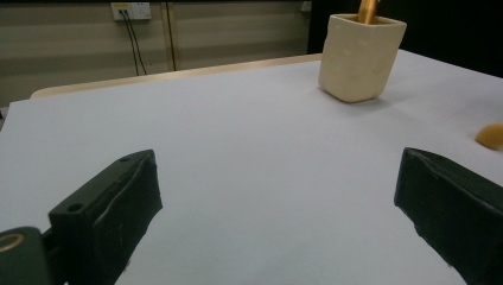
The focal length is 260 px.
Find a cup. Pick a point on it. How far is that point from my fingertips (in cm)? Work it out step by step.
Where the fingertips would meet: at (273, 159), depth ≈ 11.4 cm
Cup: at (361, 56), depth ≈ 33.5 cm
Ahead = object depth - fingertip depth = 33.5 - 11.4 = 22.1 cm
Right of the fingertips ≈ 13.4 cm
Down from the fingertips ≈ -12.0 cm
Straight-line distance = sqrt(ahead^2 + right^2 + down^2) = sqrt(22.1^2 + 13.4^2 + (-12.0)^2) = 28.5 cm
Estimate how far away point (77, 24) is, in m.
1.17
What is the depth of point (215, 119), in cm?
32.5
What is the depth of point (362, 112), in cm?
36.0
